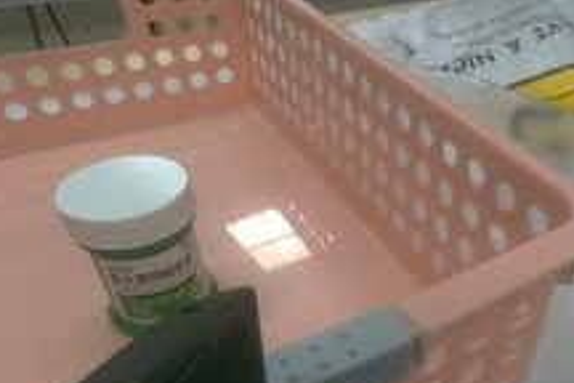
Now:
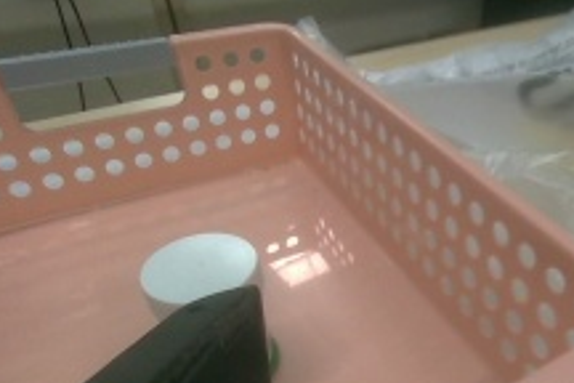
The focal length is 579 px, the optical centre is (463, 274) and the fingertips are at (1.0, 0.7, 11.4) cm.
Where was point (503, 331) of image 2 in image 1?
[455, 262]
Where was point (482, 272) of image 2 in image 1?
[433, 200]
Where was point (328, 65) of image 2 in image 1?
out of view
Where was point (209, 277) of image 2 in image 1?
[134, 198]
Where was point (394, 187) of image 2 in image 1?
[346, 121]
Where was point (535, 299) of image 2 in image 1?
[486, 220]
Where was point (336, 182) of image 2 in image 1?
[290, 126]
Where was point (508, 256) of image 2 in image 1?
[458, 177]
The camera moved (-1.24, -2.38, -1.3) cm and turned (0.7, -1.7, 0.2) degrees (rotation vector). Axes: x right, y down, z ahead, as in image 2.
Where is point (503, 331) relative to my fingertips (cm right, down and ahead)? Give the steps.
Same point in image 1: (455, 262)
Lens distortion: small
Without the rotation = (455, 262) rotated by (-0.7, 1.7, -0.2) degrees = (472, 269)
Parallax in y = 269 - 331 = -62 px
Pixels from centre = 269 - 274 = -5 px
Depth = (focal length * move down - pixels from centre * move ahead) / parallax = (579 * (-2.38) - (-5) * (-1.3)) / (-62) = (-1378.02 - 6.5) / (-62) = -1384.52 / (-62) = 22.3 cm
Right of the camera = (x - centre x) * depth / focal length = (503 - 463) * 22.3 / 579 = 1.5 cm
Down from the camera = (y - centre y) * depth / focal length = (331 - 274) * 22.3 / 579 = 2.2 cm
Offset = (right, down, depth) - fingertips = (1.5, 2.2, 22.3) - (1.0, 0.7, 11.4) = (0.5, 1.5, 10.9) cm
Is that point where the fingertips would close? no
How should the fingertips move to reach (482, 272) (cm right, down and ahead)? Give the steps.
Same point in image 1: (433, 200)
Lens distortion: small
Without the rotation = (433, 200) rotated by (-0.7, 1.7, -0.2) degrees = (450, 207)
Parallax in y = 207 - 272 = -65 px
Pixels from centre = 207 - 274 = -67 px
Depth = (focal length * move down - pixels from centre * move ahead) / parallax = (579 * (-2.38) - (-67) * (-1.3)) / (-65) = (-1378.02 - 87.1) / (-65) = -1465.12 / (-65) = 22.5 cm
Right of the camera = (x - centre x) * depth / focal length = (482 - 463) * 22.5 / 579 = 0.7 cm
Down from the camera = (y - centre y) * depth / focal length = (272 - 274) * 22.5 / 579 = -0.1 cm
Offset = (right, down, depth) - fingertips = (0.7, -0.1, 22.5) - (1.0, 0.7, 11.4) = (-0.3, -0.8, 11.1) cm
Is that point where the fingertips would close? no
